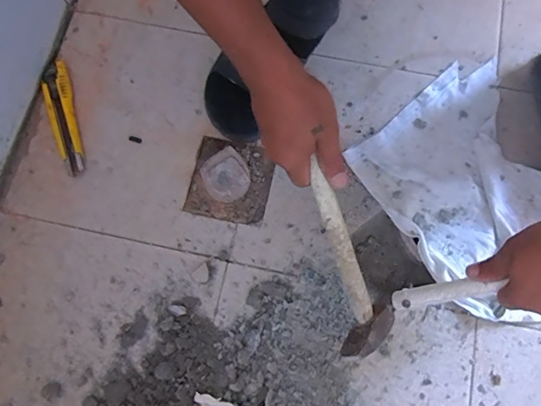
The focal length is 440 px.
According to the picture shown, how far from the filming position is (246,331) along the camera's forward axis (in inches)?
20.51

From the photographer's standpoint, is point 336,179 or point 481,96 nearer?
point 336,179

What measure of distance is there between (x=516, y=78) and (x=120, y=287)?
0.58m

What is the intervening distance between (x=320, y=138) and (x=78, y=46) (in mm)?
405

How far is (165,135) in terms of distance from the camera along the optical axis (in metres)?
0.58

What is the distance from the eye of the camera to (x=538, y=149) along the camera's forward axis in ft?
1.83

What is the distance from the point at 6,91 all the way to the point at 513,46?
2.205 feet

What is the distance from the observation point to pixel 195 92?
590mm

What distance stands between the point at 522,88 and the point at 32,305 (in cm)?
68.6

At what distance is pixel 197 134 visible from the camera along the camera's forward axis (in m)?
0.57

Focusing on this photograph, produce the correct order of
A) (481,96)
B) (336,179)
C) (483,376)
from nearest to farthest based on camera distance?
(336,179), (483,376), (481,96)

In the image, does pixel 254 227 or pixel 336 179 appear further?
pixel 254 227

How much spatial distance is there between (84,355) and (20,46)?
387 millimetres

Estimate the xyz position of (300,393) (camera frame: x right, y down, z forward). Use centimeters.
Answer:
(3.4, 21.0, 50.2)

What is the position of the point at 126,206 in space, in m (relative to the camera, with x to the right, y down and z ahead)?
(-0.183, 0.003, 0.558)

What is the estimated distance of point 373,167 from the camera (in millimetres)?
550

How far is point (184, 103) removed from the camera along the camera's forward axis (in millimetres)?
587

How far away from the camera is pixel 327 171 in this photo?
0.43 metres

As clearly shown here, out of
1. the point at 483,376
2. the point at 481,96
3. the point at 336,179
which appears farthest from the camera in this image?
the point at 481,96

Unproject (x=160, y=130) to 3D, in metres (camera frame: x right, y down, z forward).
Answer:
(-0.147, -0.098, 0.578)

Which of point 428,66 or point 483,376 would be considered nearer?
point 483,376

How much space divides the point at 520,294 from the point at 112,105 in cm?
52.0

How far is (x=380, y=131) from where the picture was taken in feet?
1.82
